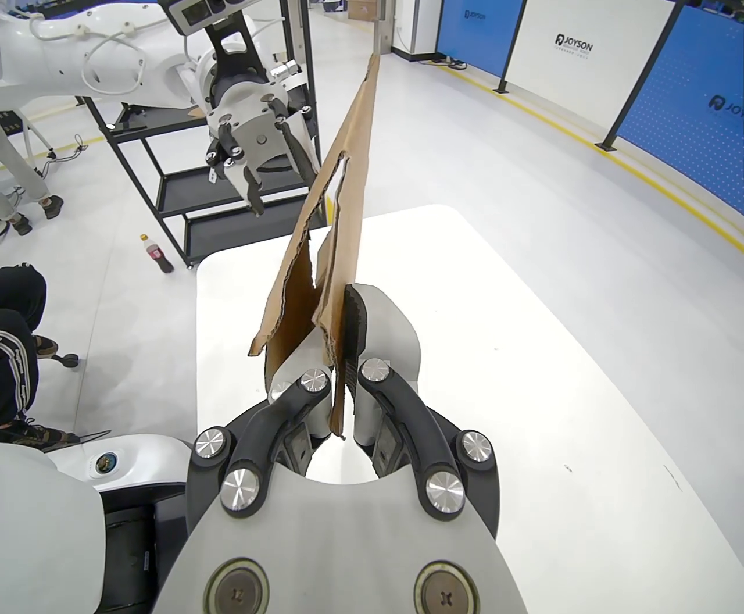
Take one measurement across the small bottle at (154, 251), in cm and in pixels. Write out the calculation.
Physical span ≈ 23.0 cm
Edge pixels: (142, 234), (169, 272)
Span in pixels = √((169 − 142)² + (272 − 234)²) = 47 px
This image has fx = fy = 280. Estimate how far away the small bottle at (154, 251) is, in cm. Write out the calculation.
Depth = focal length × physical span ÷ span in pixels = 280 × 23.0 ÷ 47 = 137.0 cm
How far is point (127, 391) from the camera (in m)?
1.140
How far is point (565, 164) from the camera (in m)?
2.010
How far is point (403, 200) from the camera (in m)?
1.813
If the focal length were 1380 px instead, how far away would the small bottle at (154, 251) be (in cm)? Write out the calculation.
Depth = focal length × physical span ÷ span in pixels = 1380 × 23.0 ÷ 47 = 675.3 cm
